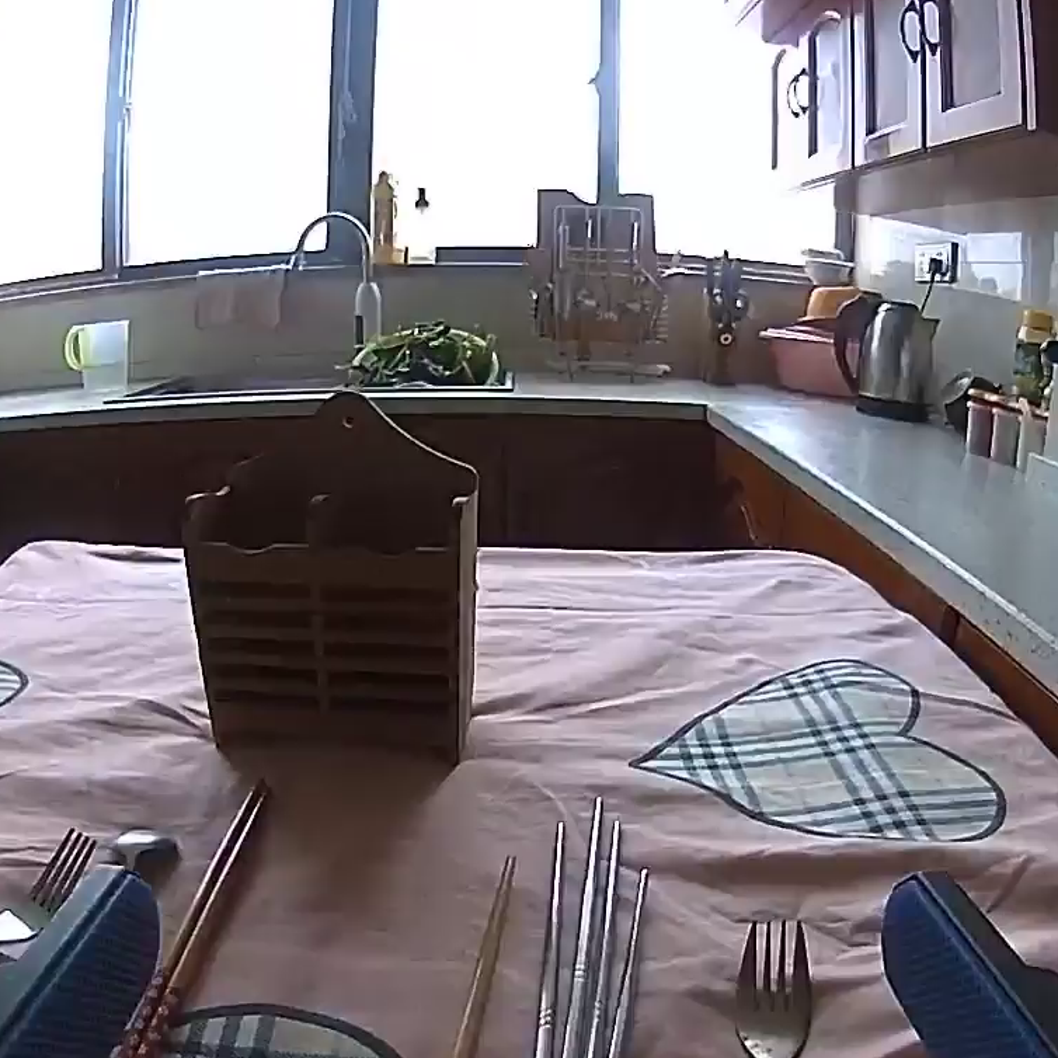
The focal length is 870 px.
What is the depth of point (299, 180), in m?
2.005
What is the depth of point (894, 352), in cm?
144.9
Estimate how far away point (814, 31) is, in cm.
142.3
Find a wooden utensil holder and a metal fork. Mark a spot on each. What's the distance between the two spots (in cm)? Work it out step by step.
Wooden utensil holder: at (331, 561), depth ~ 41.9 cm
Metal fork: at (768, 992), depth ~ 28.7 cm
Offset in the image plane ~ 24.7 cm
Depth offset = 41.9 - 28.7 = 13.2 cm
Straight-line distance = sqrt(offset in the image plane**2 + depth offset**2) = sqrt(24.7**2 + 13.2**2) = 28.0 cm
